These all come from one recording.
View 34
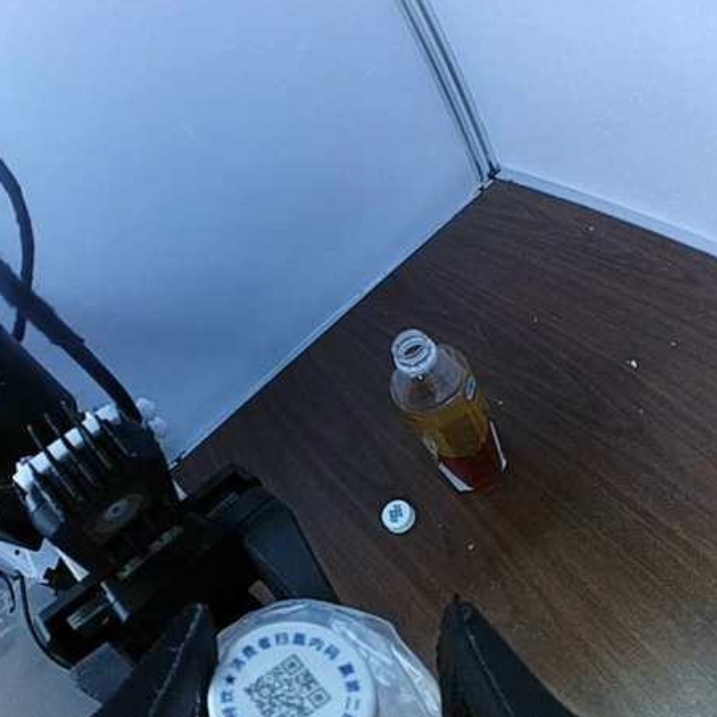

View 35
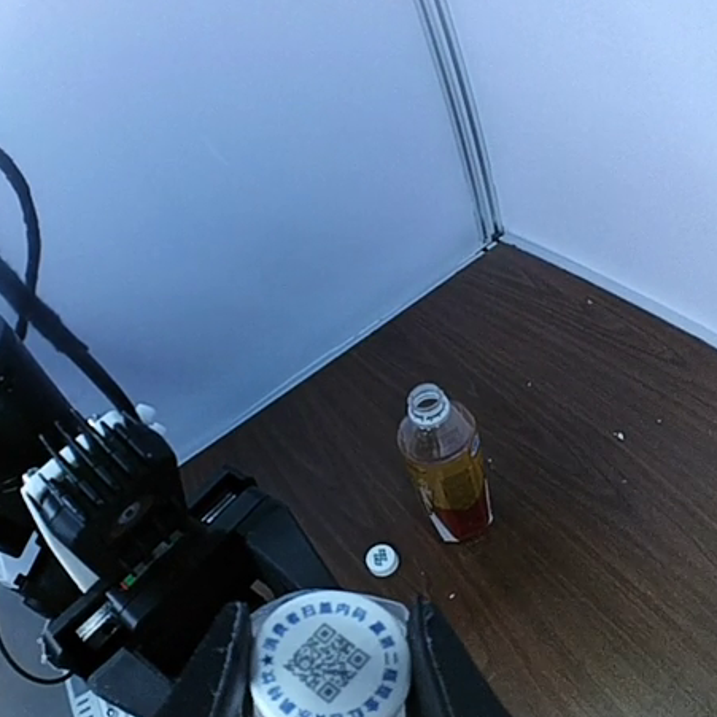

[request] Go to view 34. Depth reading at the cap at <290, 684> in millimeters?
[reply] 78 mm
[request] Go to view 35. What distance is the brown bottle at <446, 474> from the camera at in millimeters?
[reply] 407 mm
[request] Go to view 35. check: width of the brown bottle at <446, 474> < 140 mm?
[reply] yes
